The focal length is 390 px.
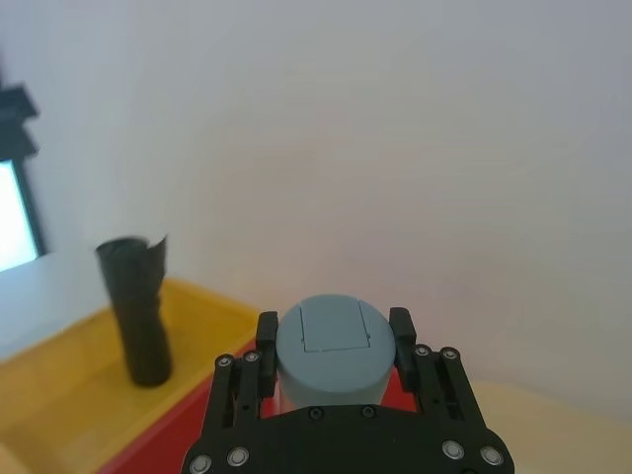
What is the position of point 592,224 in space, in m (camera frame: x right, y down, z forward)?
(0.222, -0.009, 0.310)

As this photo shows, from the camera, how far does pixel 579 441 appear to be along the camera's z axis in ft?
1.007

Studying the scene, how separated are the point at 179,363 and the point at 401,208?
0.299m

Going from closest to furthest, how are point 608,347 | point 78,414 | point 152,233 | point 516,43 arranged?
point 516,43
point 608,347
point 78,414
point 152,233

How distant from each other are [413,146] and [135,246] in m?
0.269

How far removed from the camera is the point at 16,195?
780 millimetres

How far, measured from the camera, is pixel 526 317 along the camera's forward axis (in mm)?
359

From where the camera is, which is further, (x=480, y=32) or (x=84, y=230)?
(x=84, y=230)

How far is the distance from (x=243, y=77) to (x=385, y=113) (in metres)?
0.165

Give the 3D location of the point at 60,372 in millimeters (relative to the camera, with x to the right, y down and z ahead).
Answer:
(-259, 139, 391)

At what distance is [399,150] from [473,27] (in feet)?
0.372

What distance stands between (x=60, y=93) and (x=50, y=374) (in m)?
0.430

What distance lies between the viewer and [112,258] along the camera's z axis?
1.114 feet

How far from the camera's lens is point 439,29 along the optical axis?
314mm

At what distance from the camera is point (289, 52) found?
1.256ft

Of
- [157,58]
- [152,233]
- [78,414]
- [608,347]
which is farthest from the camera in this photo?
[152,233]

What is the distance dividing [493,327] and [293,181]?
9.94 inches

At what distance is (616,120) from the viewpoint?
281mm

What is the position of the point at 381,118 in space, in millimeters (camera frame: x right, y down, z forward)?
(60, -109, 361)

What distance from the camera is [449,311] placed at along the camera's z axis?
1.289ft

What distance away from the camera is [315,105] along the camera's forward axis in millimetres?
388

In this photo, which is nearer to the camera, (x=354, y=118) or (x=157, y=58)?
(x=354, y=118)

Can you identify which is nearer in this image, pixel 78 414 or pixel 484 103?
pixel 484 103
